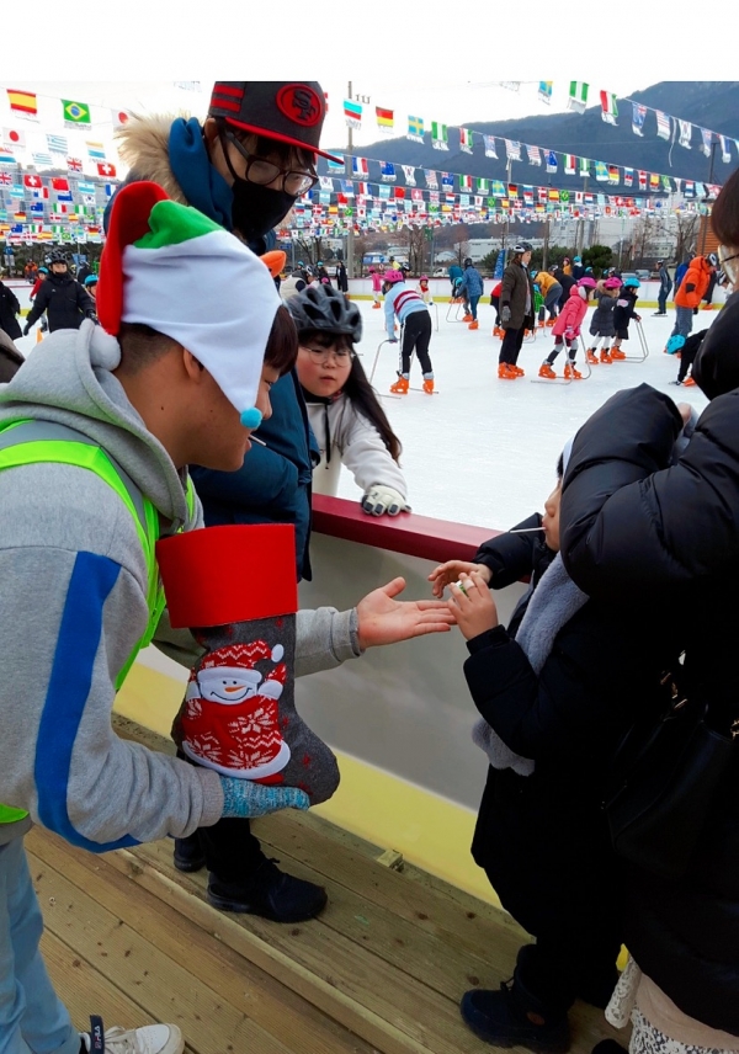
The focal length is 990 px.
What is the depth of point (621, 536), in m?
1.177
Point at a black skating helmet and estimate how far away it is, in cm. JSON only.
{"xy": [325, 312], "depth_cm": 239.6}
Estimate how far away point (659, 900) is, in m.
1.369
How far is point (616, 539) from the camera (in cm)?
118.1
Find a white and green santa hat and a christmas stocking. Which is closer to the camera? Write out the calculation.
White and green santa hat: at (189, 288), depth ~ 119.5 cm
Christmas stocking: at (243, 656), depth ~ 133.2 cm
Comparison: 119.5 < 133.2
Answer: white and green santa hat
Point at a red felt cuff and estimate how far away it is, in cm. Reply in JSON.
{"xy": [229, 574], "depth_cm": 130.1}
